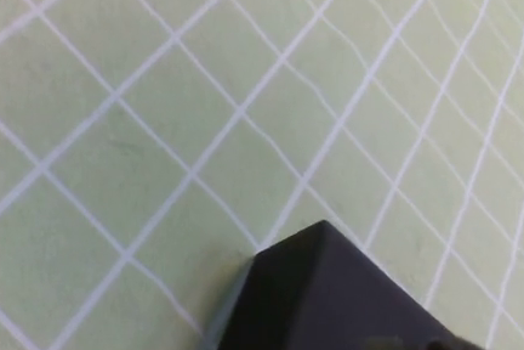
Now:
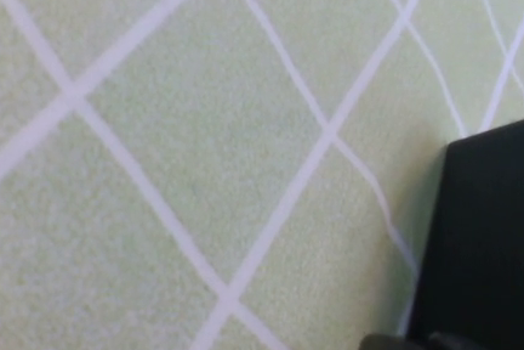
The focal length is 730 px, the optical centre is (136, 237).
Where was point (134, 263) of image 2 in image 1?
out of view
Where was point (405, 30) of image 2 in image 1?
[195, 182]
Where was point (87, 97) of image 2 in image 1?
out of view
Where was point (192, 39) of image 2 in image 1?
[20, 220]
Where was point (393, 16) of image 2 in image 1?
[184, 175]
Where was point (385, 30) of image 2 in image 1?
[176, 186]
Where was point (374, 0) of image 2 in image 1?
[166, 169]
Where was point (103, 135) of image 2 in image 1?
out of view
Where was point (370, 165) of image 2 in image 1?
[160, 272]
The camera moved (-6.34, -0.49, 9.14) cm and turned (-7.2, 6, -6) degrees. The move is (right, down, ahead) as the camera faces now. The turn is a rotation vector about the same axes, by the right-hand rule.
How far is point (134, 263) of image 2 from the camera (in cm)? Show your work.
Match in image 1: out of view, so can't triangulate
Estimated depth ≈ 10.1 cm
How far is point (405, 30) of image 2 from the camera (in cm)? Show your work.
Match in image 1: (195, 182)
Lens distortion: small
Without the rotation = (195, 182) rotated by (7.2, -6, 6) degrees = (129, 91)
Parallax in x = 129 - 405 = -276 px
Pixels from centre = 129 - 136 = -7 px
Depth = (focal length · move right - pixels from centre · move ahead) / parallax = (730 · (-6.34) - (-7) · 9.14) / (-276) = (-4628.2 - (-63.98)) / (-276) = -4564.22 / (-276) = 16.5 cm
